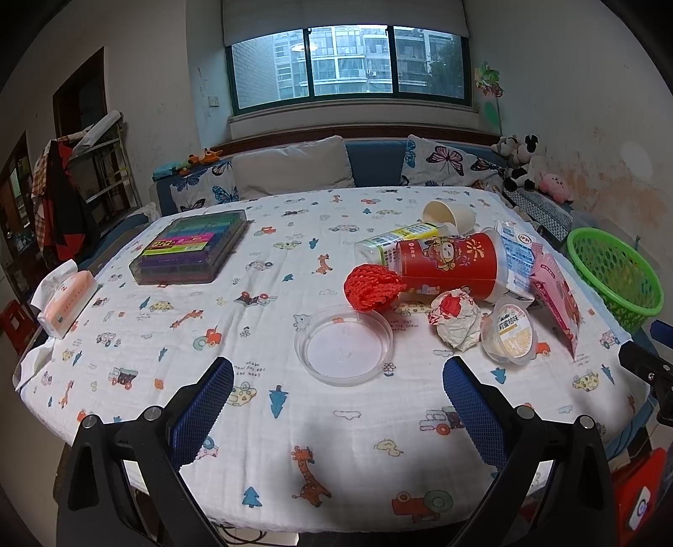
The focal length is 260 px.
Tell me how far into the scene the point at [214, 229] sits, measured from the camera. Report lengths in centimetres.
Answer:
Roughly 43.4 centimetres from the viewpoint.
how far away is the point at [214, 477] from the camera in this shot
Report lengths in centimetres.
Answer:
The point at [214, 477] sits about 14.9 centimetres away.
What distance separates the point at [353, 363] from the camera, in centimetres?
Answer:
Roughly 23.8 centimetres from the viewpoint.
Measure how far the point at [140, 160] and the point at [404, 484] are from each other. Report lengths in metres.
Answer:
roughly 2.103 metres
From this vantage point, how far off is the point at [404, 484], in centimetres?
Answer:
14.3 centimetres.
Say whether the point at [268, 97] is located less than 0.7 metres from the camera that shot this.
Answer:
nope
